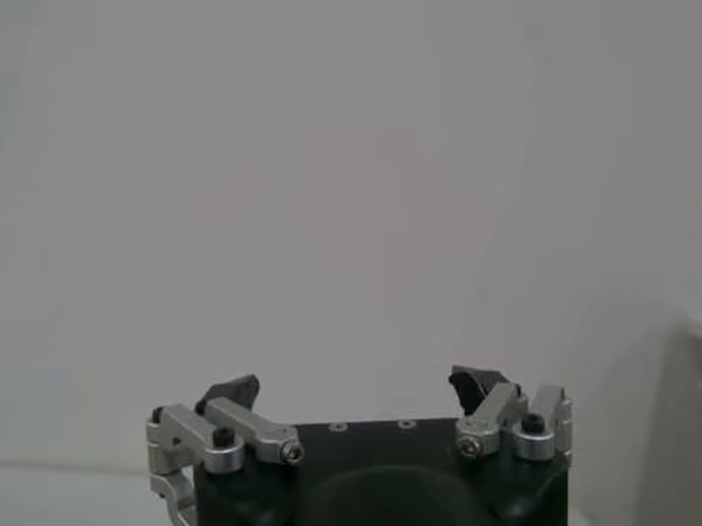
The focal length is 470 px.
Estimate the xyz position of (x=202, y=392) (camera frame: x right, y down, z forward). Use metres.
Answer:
(-0.174, 0.151, 0.539)

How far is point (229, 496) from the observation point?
0.127m

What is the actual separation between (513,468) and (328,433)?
0.059m

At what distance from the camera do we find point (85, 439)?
1.797 feet

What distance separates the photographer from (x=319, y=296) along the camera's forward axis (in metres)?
0.523

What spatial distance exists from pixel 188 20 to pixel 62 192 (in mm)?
234

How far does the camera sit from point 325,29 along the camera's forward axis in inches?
19.27

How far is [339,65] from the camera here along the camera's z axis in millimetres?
494

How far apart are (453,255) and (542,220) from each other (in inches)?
3.94

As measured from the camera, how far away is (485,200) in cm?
51.0

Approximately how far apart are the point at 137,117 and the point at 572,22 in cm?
46.4

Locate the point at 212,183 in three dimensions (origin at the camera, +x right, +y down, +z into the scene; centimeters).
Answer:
(-15.2, -8.7, 51.1)

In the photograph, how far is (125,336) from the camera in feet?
1.742

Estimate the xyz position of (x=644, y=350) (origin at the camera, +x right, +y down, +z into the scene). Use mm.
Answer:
(324, 97, 530)

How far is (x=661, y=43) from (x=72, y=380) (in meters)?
0.739

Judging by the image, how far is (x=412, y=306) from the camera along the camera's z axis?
52.4 cm

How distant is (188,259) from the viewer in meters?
0.521

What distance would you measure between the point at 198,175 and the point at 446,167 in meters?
0.269
